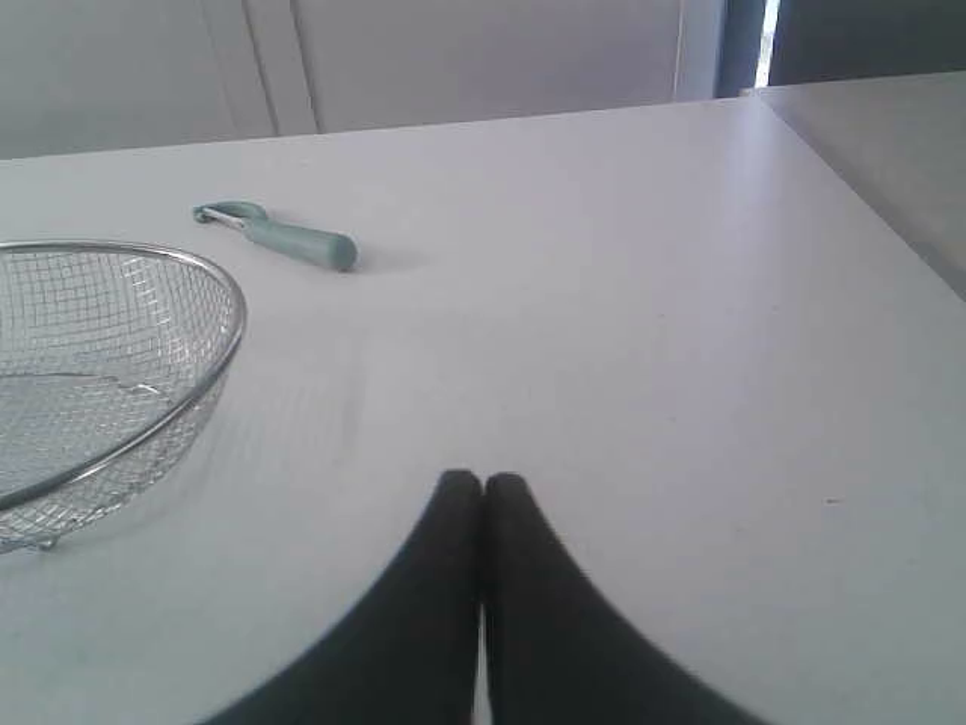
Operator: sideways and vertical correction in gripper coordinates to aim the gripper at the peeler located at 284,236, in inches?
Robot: It's 5.3 in to the left and 1.8 in down.
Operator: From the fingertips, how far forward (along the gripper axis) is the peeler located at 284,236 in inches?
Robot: 16.1 in forward.
